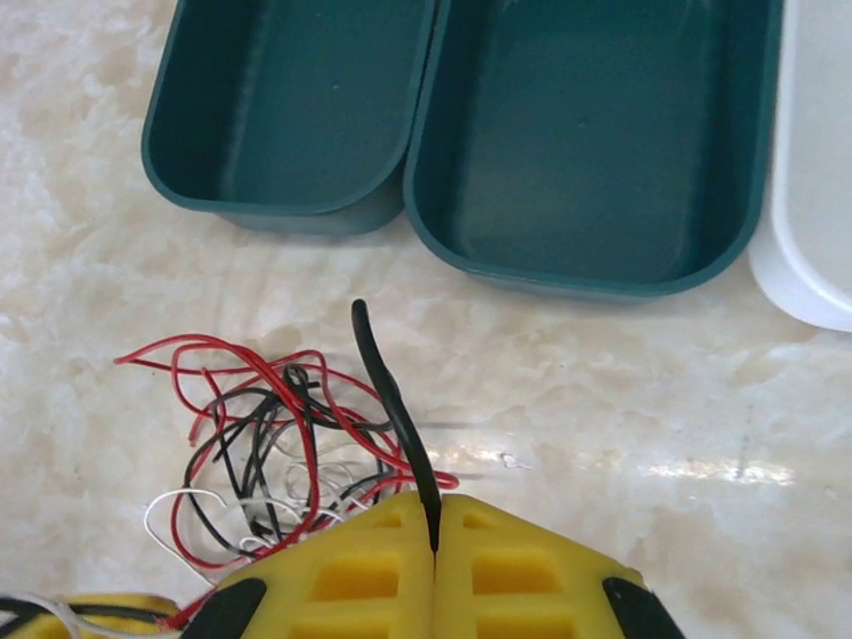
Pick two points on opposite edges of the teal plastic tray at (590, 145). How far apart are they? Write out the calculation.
Physical size ≈ 16.2 cm
Edges: (412, 148), (767, 148)
Size in the image = 767 - 412 = 355 px
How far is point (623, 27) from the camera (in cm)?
32.4
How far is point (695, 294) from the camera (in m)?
0.28
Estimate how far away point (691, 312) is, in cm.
28.3
